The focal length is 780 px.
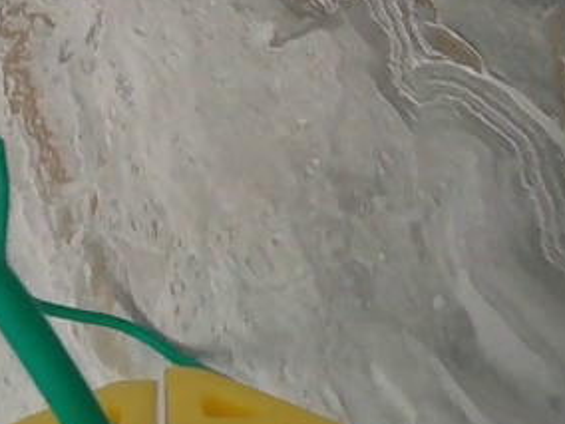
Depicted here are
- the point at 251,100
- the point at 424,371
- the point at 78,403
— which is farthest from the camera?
the point at 251,100

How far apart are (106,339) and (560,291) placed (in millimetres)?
102

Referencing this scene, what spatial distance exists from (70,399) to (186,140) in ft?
0.476

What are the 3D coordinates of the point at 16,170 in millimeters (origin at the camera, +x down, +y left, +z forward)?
(-11, 74, 211)

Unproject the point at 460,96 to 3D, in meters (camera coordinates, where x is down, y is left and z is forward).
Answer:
(-0.026, -0.039, 0.178)

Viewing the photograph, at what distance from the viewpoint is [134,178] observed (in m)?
0.199

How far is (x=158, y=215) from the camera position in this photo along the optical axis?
195mm

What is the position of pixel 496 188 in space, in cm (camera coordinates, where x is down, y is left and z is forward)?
(-0.6, -4.4, 17.3)

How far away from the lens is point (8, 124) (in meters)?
0.215

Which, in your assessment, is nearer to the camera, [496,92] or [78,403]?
[78,403]

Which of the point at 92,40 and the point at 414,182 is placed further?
the point at 92,40

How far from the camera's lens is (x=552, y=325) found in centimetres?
16.4

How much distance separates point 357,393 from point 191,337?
39 millimetres

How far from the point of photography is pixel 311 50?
0.192 m

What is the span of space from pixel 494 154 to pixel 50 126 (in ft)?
0.378

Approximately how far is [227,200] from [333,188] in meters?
0.026

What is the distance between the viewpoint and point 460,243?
17.2 cm

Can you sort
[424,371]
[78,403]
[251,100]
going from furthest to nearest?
[251,100] → [424,371] → [78,403]

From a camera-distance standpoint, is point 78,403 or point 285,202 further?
point 285,202

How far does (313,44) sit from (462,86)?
3.7cm

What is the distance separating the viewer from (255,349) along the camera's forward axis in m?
0.181

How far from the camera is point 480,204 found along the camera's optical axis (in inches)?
6.80

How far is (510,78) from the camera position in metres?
0.176
